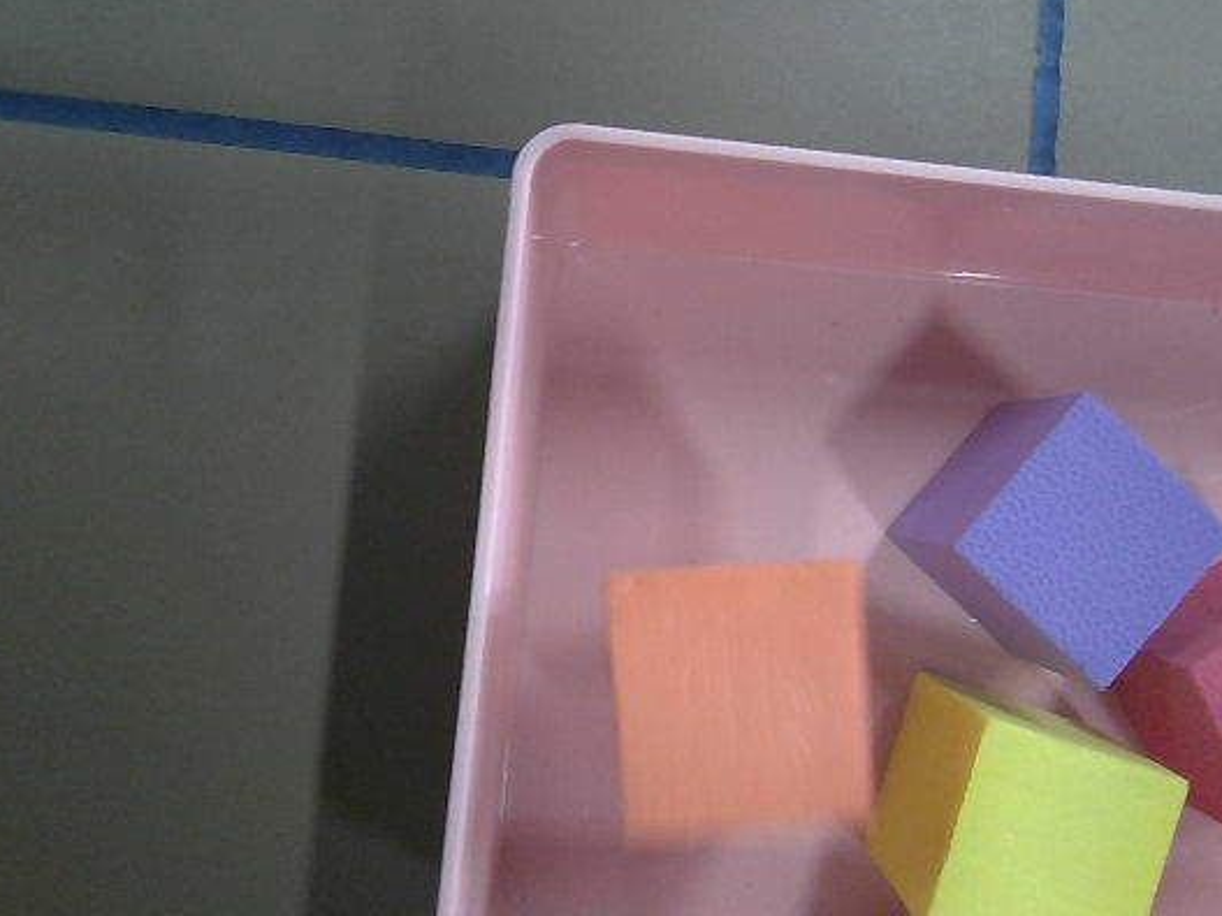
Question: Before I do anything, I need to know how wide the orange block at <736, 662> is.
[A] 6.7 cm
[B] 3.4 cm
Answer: [A] 6.7 cm

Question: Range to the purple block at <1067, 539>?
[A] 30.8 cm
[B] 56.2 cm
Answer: [A] 30.8 cm

